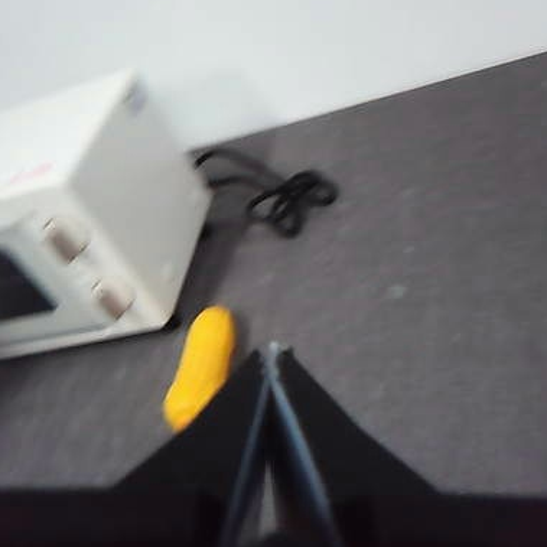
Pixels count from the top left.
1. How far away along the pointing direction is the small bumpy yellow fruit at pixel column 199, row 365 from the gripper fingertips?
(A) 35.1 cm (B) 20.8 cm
(A)
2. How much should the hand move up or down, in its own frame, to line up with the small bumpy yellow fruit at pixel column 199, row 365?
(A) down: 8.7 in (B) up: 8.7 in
(A)
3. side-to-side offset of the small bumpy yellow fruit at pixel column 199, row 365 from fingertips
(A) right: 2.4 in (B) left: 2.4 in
(B)
